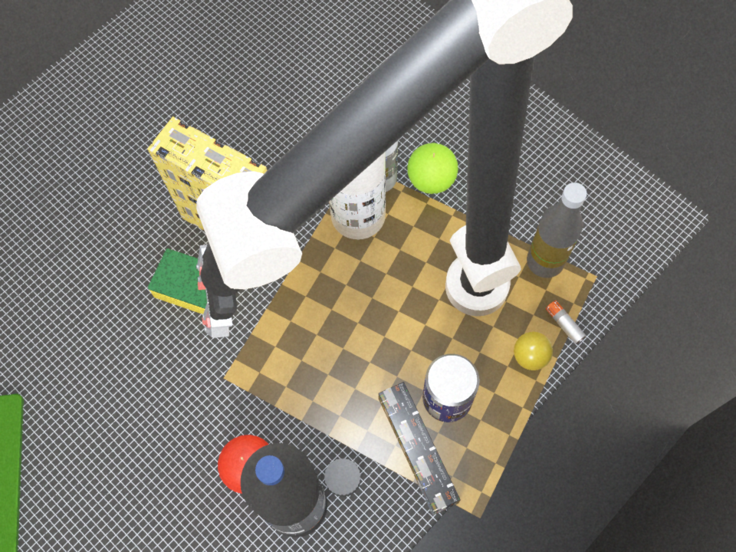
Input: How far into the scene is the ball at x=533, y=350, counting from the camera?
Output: Around 126 cm
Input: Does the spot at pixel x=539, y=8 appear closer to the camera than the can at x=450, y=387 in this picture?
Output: Yes
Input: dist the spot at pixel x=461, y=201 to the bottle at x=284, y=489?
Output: Around 62 cm
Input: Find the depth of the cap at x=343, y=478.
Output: Around 123 cm
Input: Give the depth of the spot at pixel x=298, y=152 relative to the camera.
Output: Around 75 cm
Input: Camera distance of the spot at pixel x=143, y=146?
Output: Around 147 cm
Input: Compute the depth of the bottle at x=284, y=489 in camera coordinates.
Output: Around 98 cm
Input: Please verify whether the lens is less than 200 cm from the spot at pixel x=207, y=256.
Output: Yes
